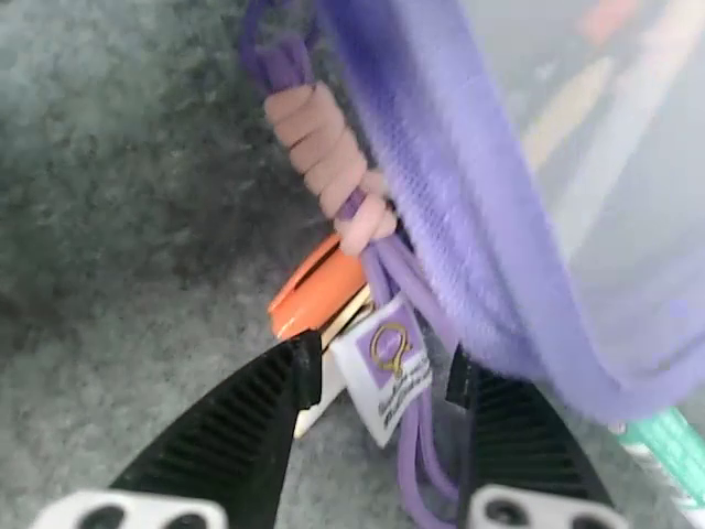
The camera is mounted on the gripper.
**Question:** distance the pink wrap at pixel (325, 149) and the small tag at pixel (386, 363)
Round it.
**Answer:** Roughly 6 centimetres.

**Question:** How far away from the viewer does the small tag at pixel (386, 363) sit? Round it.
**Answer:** Its depth is about 13 centimetres.

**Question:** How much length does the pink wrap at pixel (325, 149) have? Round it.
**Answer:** 4 centimetres end to end.

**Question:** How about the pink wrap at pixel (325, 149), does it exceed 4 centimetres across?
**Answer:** nope

